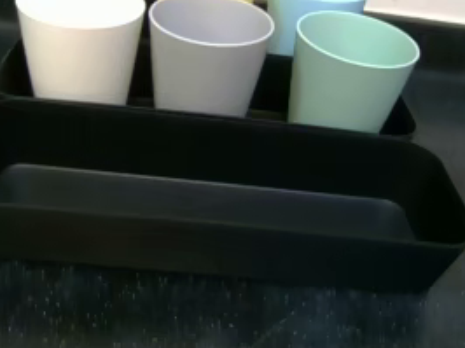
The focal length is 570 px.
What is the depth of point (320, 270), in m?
0.285
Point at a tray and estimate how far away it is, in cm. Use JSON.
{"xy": [86, 184], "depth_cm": 33.7}
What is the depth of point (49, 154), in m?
0.339
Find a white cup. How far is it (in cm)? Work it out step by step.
Position in the image: (81, 30)
Edges: (22, 34), (137, 43)
Span in pixels = sqrt((137 - 22)**2 + (43 - 34)**2) = 115 px
Real span ~ 6.6 cm
Depth = focal length * real span / span in pixels = 570 * 6.6 / 115 = 32.7 cm
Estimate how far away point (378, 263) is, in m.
0.279
